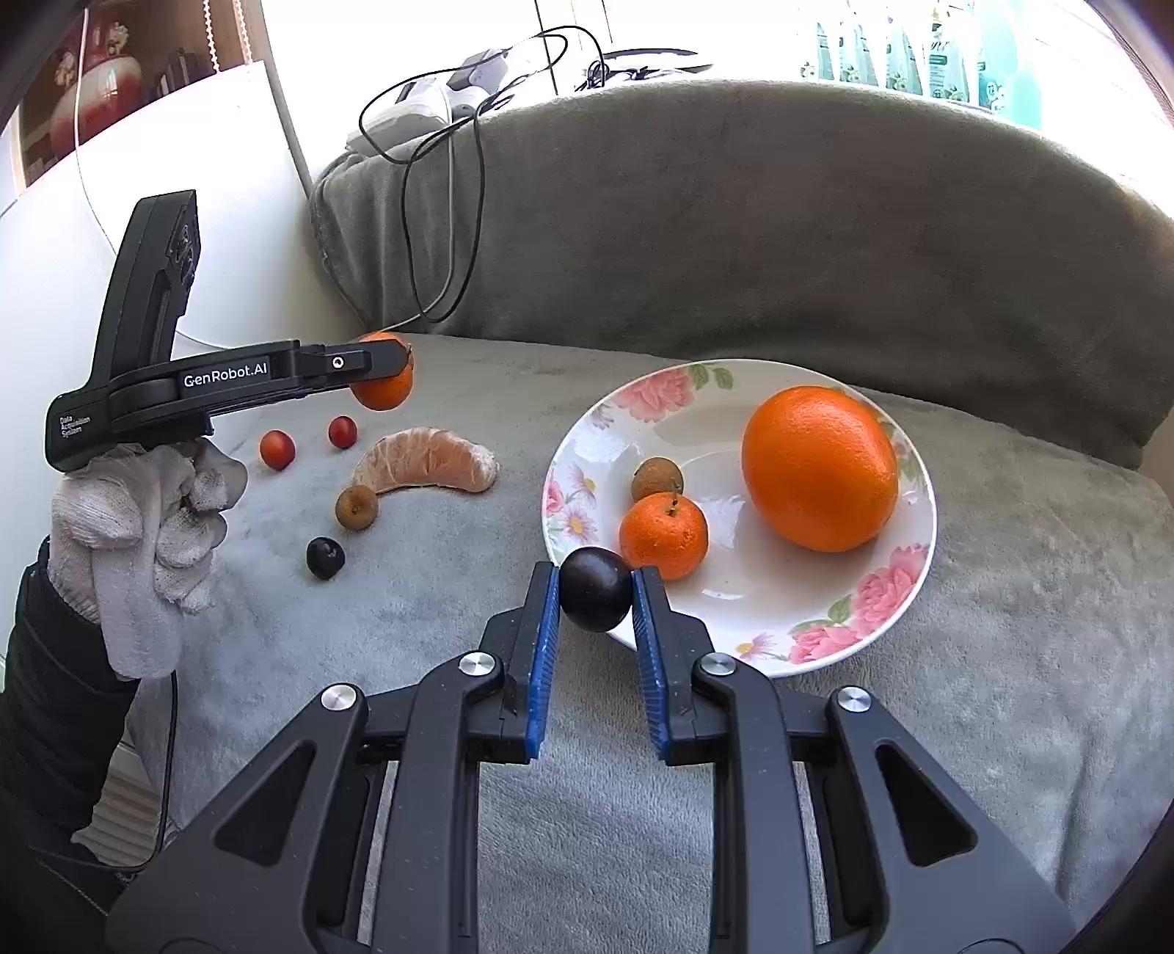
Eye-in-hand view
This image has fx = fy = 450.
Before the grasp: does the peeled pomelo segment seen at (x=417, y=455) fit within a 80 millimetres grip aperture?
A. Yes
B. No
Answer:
A. Yes
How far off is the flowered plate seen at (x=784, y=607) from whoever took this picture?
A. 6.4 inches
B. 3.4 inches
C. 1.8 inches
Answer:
A. 6.4 inches
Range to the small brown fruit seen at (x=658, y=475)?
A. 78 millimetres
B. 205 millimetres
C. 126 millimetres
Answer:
B. 205 millimetres
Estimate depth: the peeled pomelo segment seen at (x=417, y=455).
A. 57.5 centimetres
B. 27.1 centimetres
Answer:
B. 27.1 centimetres
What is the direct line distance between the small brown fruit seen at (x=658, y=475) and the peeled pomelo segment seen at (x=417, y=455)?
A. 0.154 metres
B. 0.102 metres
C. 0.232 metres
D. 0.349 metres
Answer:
A. 0.154 metres
